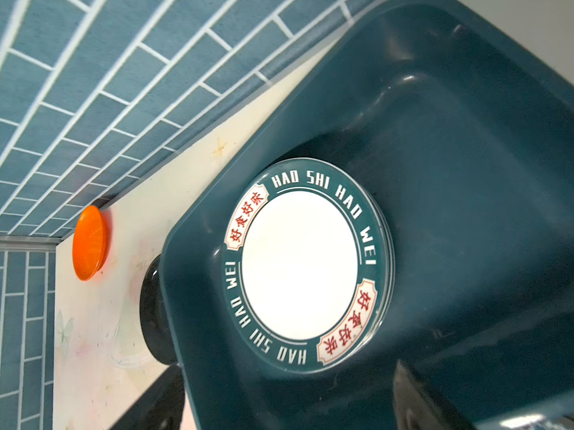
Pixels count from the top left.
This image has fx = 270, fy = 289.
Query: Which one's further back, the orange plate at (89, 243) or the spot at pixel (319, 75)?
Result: The orange plate at (89, 243) is further.
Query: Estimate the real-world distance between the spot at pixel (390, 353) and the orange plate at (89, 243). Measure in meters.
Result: The distance is about 0.637 m.
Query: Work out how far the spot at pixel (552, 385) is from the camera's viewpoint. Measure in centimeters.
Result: I'd say 13.3 cm.
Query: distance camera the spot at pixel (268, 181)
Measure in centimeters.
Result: 28.1 cm, roughly.
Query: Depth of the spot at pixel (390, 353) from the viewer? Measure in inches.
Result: The spot at pixel (390, 353) sits about 9.1 in away.
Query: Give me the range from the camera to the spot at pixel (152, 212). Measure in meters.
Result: 0.473 m.
